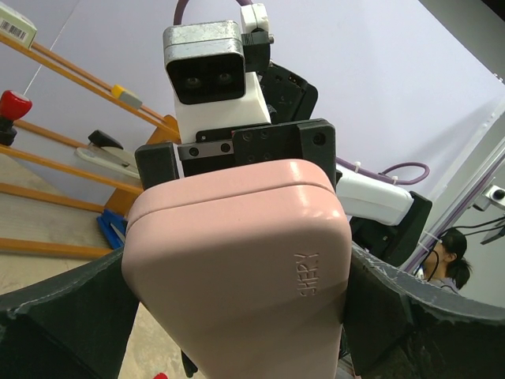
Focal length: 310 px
In this image, how far are the gripper's fingertips from the pale pink case at x=237, y=257? A rough figure will do. Write numbers in words.
sixty-two millimetres
